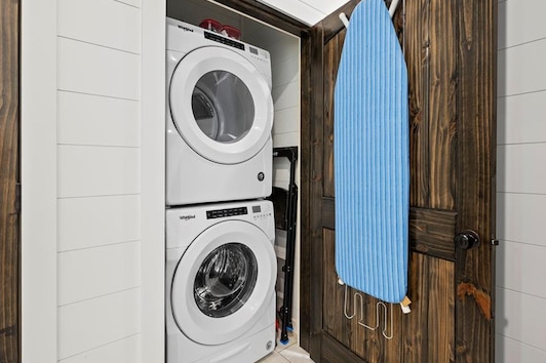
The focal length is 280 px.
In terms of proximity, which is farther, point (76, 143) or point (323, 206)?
point (323, 206)

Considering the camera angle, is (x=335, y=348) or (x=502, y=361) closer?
(x=502, y=361)

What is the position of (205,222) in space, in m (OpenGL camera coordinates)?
(-0.31, -0.19, -1.32)

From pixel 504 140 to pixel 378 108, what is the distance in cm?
46

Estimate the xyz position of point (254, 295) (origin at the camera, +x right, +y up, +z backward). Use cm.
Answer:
(-10, -61, -152)

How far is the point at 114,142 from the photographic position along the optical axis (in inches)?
39.7

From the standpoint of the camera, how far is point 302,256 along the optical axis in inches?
65.9

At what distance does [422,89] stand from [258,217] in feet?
3.12

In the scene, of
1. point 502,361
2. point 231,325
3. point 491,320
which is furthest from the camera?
point 231,325

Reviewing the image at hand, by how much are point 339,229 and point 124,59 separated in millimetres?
1111

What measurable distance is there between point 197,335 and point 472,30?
62.2 inches

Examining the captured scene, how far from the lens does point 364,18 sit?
1169 millimetres

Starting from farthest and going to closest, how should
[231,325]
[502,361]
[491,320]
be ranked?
[231,325] > [502,361] > [491,320]

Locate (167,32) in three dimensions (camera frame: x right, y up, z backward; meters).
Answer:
(-0.45, 0.64, -1.22)

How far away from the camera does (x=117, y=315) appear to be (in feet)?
3.41

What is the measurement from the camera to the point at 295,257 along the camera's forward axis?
177 cm

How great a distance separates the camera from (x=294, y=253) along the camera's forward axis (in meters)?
1.76

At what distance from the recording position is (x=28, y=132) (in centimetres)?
86

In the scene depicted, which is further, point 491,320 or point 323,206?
point 323,206

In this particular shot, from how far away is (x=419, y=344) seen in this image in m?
1.08

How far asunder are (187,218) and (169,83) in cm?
59

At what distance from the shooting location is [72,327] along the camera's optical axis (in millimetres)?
953

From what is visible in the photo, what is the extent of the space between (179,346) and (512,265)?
1366mm
